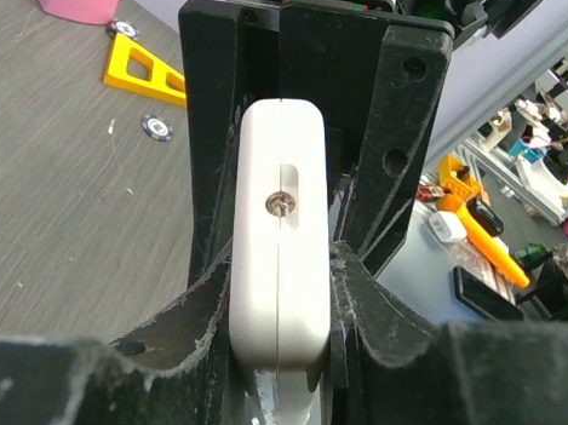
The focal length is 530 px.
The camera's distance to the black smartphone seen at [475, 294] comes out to 869mm.
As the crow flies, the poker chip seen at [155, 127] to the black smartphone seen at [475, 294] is 581mm.
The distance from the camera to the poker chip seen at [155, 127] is 632mm.
